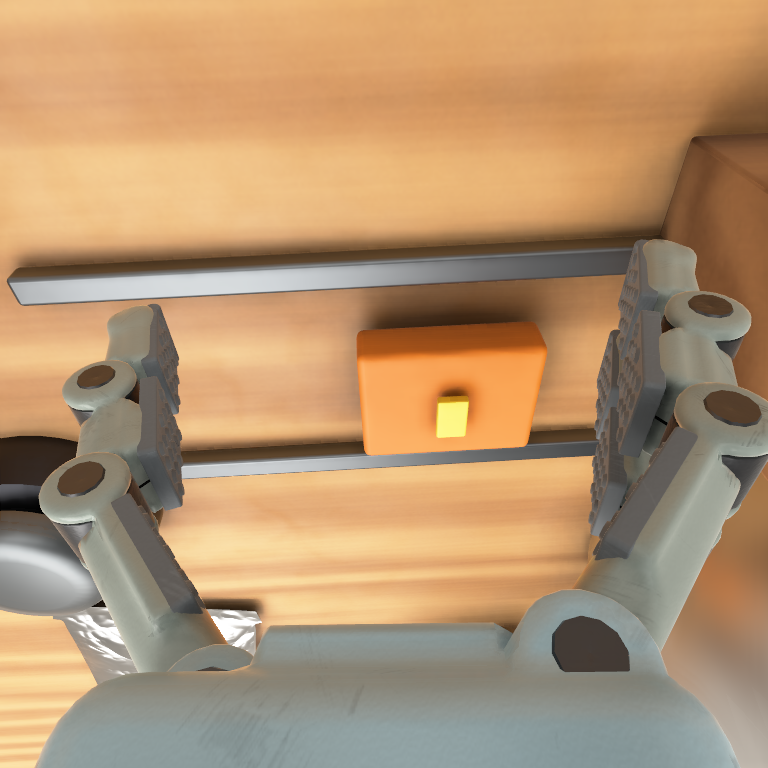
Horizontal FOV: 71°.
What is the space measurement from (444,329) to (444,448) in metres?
0.054

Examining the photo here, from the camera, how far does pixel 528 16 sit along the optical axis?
0.153m

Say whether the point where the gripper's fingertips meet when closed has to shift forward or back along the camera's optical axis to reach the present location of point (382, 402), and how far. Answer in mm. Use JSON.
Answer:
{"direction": "forward", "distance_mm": 68}

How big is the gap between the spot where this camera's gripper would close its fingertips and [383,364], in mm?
56

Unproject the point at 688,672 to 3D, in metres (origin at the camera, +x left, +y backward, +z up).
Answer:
(-0.138, -0.243, -0.130)

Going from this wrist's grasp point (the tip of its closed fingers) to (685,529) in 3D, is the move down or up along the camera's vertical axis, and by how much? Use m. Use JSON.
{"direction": "down", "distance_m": 0.035}

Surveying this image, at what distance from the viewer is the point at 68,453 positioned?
0.830 ft

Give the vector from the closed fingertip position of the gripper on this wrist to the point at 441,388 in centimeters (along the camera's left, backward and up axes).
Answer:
(-2.1, -6.4, -1.8)

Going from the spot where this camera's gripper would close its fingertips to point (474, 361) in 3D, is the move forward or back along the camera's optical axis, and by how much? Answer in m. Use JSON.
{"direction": "forward", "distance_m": 0.056}

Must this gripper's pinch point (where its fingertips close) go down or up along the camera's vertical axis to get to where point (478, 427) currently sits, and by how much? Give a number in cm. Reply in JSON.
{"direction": "down", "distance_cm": 3.4}

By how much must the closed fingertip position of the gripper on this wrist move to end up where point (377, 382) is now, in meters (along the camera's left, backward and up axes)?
(0.004, -0.061, -0.016)

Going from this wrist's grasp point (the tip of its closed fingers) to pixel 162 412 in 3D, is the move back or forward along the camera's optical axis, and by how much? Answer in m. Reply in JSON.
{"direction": "back", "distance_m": 0.031}

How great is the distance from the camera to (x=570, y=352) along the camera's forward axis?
237mm

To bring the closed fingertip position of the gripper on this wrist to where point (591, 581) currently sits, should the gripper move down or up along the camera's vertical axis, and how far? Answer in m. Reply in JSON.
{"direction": "down", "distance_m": 0.041}

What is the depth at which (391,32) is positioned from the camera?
0.154 meters

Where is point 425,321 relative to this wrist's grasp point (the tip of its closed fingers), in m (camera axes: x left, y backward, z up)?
(-0.016, -0.077, 0.010)

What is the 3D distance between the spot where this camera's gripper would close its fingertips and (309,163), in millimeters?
70

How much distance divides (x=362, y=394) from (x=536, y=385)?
0.224 ft

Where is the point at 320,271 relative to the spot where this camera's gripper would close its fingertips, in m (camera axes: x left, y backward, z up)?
(0.024, -0.048, 0.024)
